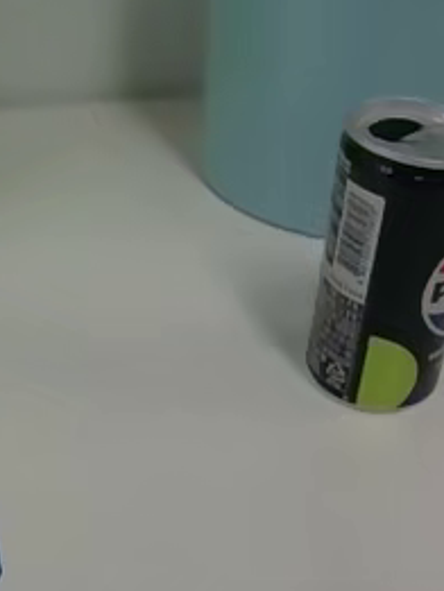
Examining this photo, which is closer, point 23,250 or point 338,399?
point 338,399

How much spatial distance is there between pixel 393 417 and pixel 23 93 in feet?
1.027

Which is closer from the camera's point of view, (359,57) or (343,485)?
(343,485)

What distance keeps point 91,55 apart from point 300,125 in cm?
17.8

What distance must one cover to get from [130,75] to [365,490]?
1.104ft

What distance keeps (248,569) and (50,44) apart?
13.91 inches

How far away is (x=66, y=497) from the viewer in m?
0.281

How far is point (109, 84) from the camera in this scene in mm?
542

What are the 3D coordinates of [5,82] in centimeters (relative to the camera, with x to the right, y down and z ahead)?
(-12.0, -12.0, 51.8)

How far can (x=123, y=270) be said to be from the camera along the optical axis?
0.397m

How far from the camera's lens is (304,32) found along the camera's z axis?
0.380 meters

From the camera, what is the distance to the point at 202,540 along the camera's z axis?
269 millimetres

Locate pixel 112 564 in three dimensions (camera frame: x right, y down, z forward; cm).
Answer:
(-3.0, 7.6, 26.0)

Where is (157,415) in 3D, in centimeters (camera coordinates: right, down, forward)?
(-2.2, 4.2, 31.5)

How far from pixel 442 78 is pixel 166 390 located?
185 millimetres

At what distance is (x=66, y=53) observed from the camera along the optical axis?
52.1 cm

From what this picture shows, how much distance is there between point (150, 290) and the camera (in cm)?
38.4

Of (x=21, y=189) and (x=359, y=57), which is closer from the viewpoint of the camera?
(x=359, y=57)

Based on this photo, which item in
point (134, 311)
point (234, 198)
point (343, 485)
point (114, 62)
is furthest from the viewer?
point (114, 62)

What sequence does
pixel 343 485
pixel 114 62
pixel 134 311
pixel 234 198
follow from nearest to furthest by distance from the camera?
1. pixel 343 485
2. pixel 134 311
3. pixel 234 198
4. pixel 114 62

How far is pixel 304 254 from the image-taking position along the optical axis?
0.419 meters

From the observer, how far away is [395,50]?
375 millimetres
